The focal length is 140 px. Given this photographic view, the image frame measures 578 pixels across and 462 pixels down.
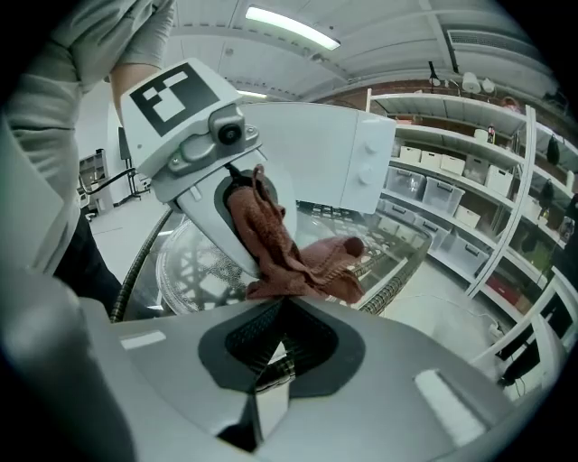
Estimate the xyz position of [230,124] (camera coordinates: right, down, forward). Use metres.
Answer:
(-0.048, -0.087, 0.095)

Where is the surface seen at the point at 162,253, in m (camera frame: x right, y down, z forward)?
(-0.178, 0.037, 0.151)

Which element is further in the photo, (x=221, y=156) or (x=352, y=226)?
(x=352, y=226)

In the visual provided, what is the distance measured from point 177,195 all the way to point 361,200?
1.185 ft

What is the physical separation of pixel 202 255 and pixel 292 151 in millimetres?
292

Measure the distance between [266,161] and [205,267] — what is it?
0.141 metres

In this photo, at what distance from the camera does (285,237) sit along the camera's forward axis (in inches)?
4.40

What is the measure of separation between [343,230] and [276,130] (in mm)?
284

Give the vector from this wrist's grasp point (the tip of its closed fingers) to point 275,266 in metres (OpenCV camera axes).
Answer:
(-0.003, -0.021, 0.002)

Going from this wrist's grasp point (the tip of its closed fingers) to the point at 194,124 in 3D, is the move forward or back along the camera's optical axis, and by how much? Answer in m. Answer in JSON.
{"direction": "back", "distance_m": 0.022}

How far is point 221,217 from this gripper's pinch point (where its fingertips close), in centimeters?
8.1

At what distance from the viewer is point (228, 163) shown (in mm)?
117

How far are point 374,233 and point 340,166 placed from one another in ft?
0.585

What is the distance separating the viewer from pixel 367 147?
25.9 cm

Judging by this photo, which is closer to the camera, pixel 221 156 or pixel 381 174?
pixel 221 156

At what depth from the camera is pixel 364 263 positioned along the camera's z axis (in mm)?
190

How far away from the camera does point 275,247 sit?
11.0 centimetres

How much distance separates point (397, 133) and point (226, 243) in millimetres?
2348

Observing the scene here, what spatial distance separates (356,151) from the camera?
0.885 ft

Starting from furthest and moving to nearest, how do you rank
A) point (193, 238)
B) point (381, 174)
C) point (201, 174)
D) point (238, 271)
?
1. point (381, 174)
2. point (193, 238)
3. point (238, 271)
4. point (201, 174)

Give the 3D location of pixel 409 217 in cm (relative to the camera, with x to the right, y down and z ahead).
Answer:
(142.5, -10.8, 127.5)

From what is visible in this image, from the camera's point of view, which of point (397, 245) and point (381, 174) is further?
point (381, 174)

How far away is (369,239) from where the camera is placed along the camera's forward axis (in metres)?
0.262

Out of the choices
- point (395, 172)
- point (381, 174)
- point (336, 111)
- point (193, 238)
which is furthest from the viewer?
point (395, 172)

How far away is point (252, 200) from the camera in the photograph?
115mm

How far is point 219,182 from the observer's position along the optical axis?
115mm

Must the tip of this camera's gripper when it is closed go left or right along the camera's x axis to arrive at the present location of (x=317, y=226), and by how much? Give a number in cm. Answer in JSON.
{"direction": "right", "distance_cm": 6.3}
